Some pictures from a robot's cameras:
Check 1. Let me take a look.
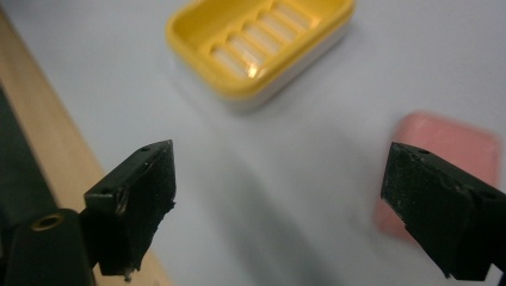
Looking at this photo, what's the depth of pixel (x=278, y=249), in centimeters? 16.1
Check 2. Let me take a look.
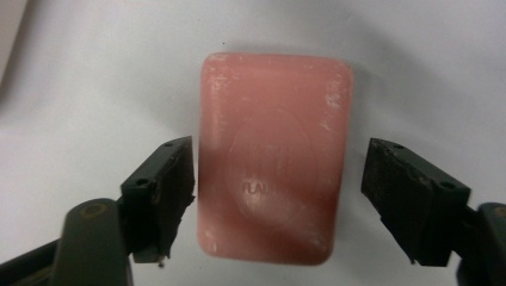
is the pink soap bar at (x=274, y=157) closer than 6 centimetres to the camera nope
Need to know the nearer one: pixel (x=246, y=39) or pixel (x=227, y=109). pixel (x=227, y=109)
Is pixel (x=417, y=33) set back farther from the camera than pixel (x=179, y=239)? nope
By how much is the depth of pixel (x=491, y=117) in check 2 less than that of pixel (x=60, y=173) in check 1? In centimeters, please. 7.6
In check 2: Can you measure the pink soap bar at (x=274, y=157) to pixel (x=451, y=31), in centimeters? 9.3
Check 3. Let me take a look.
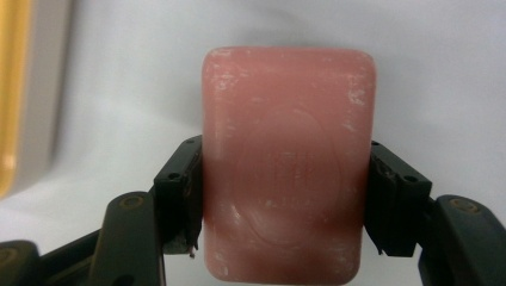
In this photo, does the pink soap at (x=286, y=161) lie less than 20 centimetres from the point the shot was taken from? yep
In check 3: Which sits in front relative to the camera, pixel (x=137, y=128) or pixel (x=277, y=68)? pixel (x=277, y=68)
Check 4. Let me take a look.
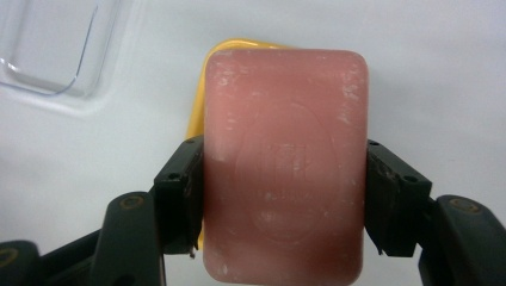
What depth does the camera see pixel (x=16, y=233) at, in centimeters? 21.0
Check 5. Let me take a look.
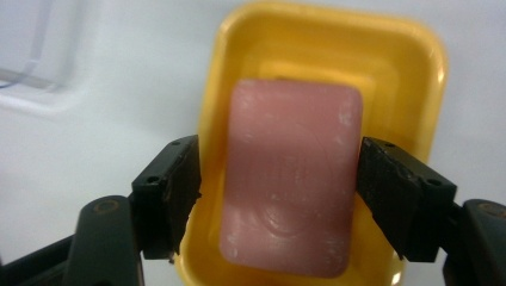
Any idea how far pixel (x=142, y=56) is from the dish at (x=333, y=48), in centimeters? 10.7
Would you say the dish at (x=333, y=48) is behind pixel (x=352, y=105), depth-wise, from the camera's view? yep
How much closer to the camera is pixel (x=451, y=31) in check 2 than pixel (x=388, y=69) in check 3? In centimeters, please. 2.1
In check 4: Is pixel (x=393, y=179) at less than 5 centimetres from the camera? nope
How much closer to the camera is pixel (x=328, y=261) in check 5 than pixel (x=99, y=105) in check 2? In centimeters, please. 2.0
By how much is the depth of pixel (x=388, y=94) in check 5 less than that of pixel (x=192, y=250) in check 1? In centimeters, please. 4.6
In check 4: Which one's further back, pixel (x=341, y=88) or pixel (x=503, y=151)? pixel (x=503, y=151)
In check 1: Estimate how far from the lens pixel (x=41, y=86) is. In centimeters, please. 22.1
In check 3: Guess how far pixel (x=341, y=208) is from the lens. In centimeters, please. 7.2
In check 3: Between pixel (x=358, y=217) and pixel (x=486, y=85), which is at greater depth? pixel (x=486, y=85)
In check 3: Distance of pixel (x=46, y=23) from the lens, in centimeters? 10.2
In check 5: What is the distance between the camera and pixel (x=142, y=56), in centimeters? 15.2
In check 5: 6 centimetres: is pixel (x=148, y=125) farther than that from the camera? yep
